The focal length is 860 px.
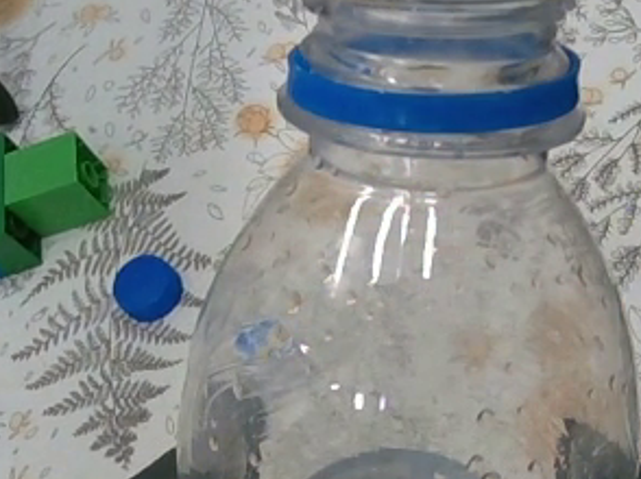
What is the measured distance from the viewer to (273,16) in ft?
1.60

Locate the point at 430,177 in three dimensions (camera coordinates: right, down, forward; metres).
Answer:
(0.011, -0.006, 0.083)

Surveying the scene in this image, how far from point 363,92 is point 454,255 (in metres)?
0.02

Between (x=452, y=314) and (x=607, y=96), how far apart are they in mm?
345

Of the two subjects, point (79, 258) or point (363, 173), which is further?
point (79, 258)

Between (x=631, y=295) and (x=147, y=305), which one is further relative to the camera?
(x=147, y=305)

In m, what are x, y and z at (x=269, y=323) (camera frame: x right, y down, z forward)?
(-0.005, 0.009, 0.089)

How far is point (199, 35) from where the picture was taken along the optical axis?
1.635ft

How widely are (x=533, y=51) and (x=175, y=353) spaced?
33.5cm

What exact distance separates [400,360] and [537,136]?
25 mm

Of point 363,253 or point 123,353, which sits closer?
point 363,253

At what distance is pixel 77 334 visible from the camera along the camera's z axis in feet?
1.37

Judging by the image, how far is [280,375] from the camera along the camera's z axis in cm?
8.7

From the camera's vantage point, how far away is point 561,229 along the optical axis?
9.0 cm

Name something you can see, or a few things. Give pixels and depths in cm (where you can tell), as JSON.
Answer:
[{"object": "green-and-blue block", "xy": [20, 199], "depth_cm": 42.9}, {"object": "loose blue cap", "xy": [147, 286], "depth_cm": 40.7}, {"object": "clear bottle", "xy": [402, 438]}]

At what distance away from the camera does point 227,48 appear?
0.49 m

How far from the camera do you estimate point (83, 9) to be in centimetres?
53.8

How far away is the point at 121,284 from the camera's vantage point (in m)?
0.41
